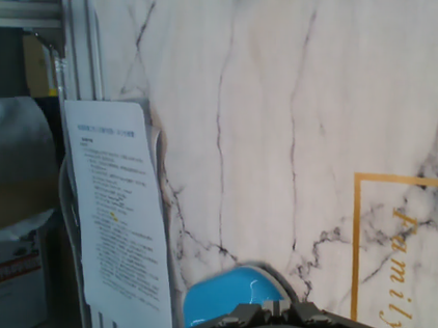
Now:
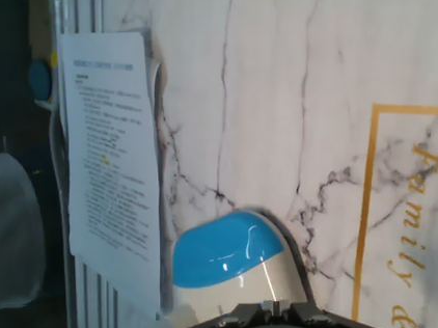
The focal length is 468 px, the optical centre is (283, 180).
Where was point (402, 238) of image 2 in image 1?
[390, 291]
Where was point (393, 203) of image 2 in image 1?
[380, 260]
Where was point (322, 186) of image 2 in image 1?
[315, 243]
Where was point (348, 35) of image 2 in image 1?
[327, 112]
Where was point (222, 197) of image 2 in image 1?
[225, 252]
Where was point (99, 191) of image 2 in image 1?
[109, 245]
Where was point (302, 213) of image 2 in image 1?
[299, 267]
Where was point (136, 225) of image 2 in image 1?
[147, 278]
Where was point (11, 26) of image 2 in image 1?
[10, 72]
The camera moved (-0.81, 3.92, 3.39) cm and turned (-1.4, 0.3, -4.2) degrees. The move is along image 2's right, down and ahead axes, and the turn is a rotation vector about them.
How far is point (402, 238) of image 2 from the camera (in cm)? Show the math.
Same point in image 1: (390, 291)
Lens distortion: small
With the camera's turn undone = (390, 291) rotated by (1.4, -0.3, 4.2) degrees = (379, 286)
Parallax in y = 286 − 238 = 48 px
Pixels from centre = 286 − 180 = 106 px
Depth = (focal length × move down − pixels from centre × move ahead) / parallax = (468 × 3.92 − 106 × 3.39) / 48 = (1834.56 − 359.34) / 48 = 1475.22 / 48 = 30.7 cm
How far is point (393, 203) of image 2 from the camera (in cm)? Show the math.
Same point in image 1: (380, 260)
Lens distortion: small
With the camera's turn undone = (380, 260) rotated by (1.4, -0.3, 4.2) degrees = (371, 255)
Parallax in y = 255 − 203 = 52 px
Pixels from centre = 255 − 180 = 75 px
Depth = (focal length × move down − pixels from centre × move ahead) / parallax = (468 × 3.92 − 75 × 3.39) / 52 = (1834.56 − 254.25) / 52 = 1580.31 / 52 = 30.4 cm
